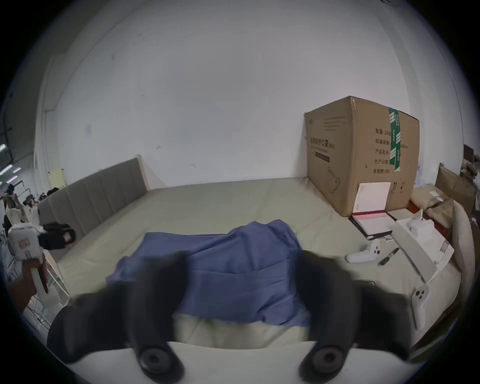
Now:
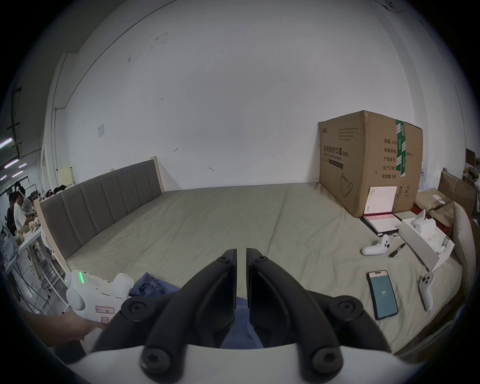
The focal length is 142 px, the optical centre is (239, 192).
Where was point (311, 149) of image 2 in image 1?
[297, 142]
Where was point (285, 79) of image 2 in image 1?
[269, 69]
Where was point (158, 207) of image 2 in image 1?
[141, 207]
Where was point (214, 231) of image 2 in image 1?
[188, 232]
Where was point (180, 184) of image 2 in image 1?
[164, 182]
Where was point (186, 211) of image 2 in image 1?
[165, 210]
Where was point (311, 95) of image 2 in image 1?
[296, 85]
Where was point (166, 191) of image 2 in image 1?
[152, 189]
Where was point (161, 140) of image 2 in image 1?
[145, 137]
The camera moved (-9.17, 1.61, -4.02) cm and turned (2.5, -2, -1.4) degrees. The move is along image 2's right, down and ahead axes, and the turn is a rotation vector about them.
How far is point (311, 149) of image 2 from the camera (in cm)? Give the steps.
Match in image 1: (297, 142)
Lens distortion: too large to triangulate
Depth ≈ 100.7 cm
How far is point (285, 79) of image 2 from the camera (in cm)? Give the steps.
Match in image 1: (269, 69)
Lens distortion: too large to triangulate
Depth ≈ 83.8 cm
